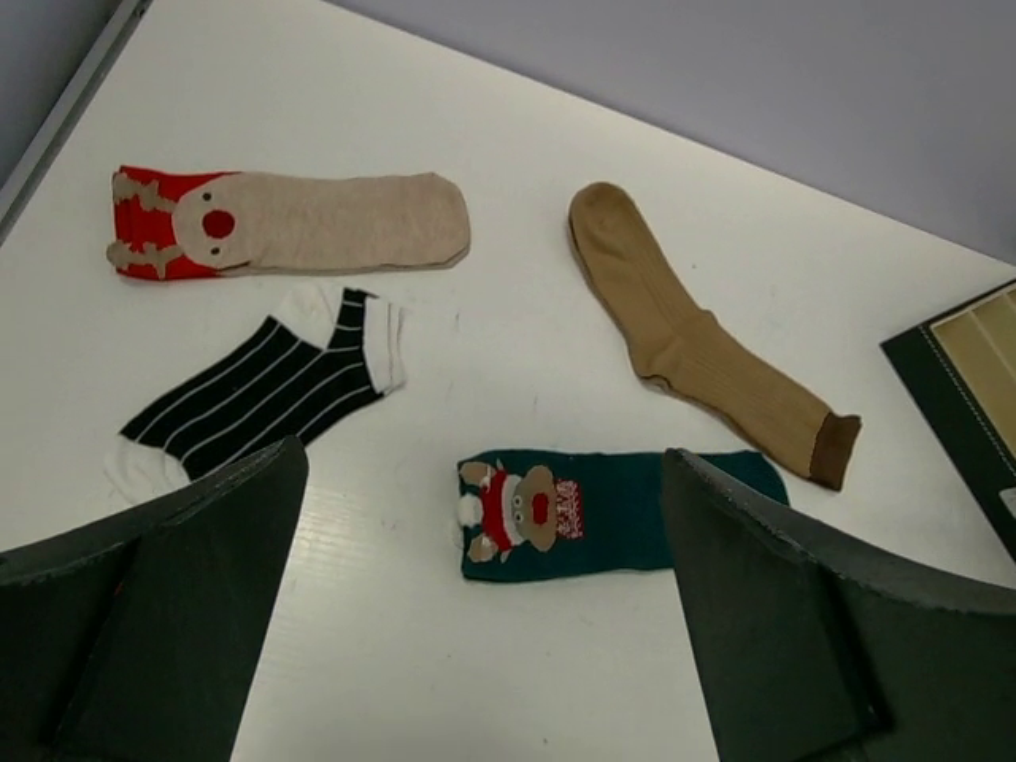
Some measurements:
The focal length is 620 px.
Operator: To drag a selection box from the center of the dark teal fabric sock seen at column 542, row 515 to the center of the striped sock seen at column 319, row 361 in top-origin pixel coordinates, would the y displacement be negative or positive?
1) positive
2) negative
Robot: 2
Operator: Counting the brown sock seen at column 683, row 350 and the striped sock seen at column 319, row 361, how many lie further left in the image than the striped sock seen at column 319, row 361: none or one?
1) none
2) one
Robot: 1
Operator: To keep the dark teal fabric sock seen at column 542, row 515 from colliding with the striped sock seen at column 319, row 361, which sideways direction in the image should it not be moved, left or right?
1) left
2) right
Robot: 1
Operator: Suppose a gust pushed the beige red-toed sock seen at column 219, row 223 leftward in the camera's view. Would that bring it nearer to the dark teal fabric sock seen at column 542, row 515 side to side?
1) no
2) yes
Robot: 1
Operator: To push the brown sock seen at column 683, row 350 toward the beige red-toed sock seen at column 219, row 223, which side of the brown sock seen at column 683, row 350 does my hand go on, left or right, from the camera's view?
1) left
2) right
Robot: 2
